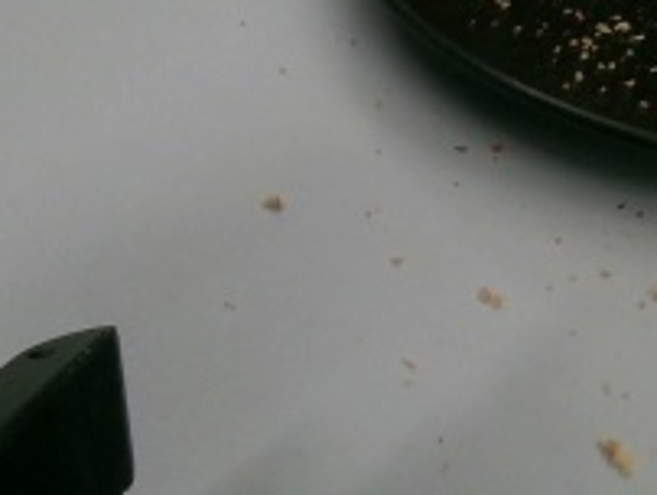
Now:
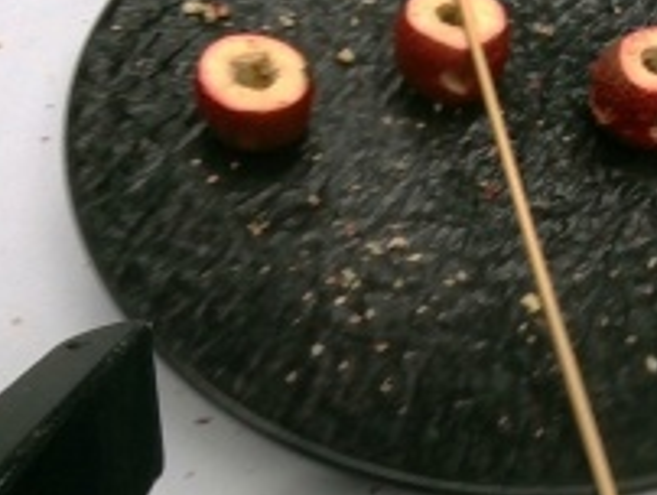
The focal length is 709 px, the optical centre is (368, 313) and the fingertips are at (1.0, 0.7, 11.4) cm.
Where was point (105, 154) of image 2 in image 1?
out of view
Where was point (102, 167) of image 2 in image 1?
out of view
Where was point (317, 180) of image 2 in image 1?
out of view
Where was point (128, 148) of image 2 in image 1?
out of view
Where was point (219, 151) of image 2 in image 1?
out of view
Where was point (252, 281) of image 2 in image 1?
[509, 32]
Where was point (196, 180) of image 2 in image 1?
out of view
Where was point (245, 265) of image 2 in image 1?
[499, 24]
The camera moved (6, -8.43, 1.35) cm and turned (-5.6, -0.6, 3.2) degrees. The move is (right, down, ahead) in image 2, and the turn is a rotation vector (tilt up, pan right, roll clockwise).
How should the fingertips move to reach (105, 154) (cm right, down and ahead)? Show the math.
In image 1: out of view, so can't triangulate
Estimated depth ≈ 16.8 cm
Right of the camera = (x − centre x) × depth / focal length = (105 − 368) × 16.8 / 709 = -6.2 cm
Down from the camera = (y − centre y) × depth / focal length = (154 − 313) × 16.8 / 709 = -3.8 cm
Offset = (right, down, depth) − fingertips = (-6.2, -3.8, 16.8) − (1.0, 0.7, 11.4) = (-7.2, -4.5, 5.4) cm
If I closed now, would that point be between the fingertips? no
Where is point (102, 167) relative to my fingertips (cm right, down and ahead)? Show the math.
In image 1: out of view, so can't triangulate
Estimated depth ≈ 16.6 cm
Right of the camera = (x − centre x) × depth / focal length = (102 − 368) × 16.6 / 709 = -6.2 cm
Down from the camera = (y − centre y) × depth / focal length = (167 − 313) × 16.6 / 709 = -3.4 cm
Offset = (right, down, depth) − fingertips = (-6.2, -3.4, 16.6) − (1.0, 0.7, 11.4) = (-7.2, -4.1, 5.2) cm
If I closed now, would that point be between the fingertips? no
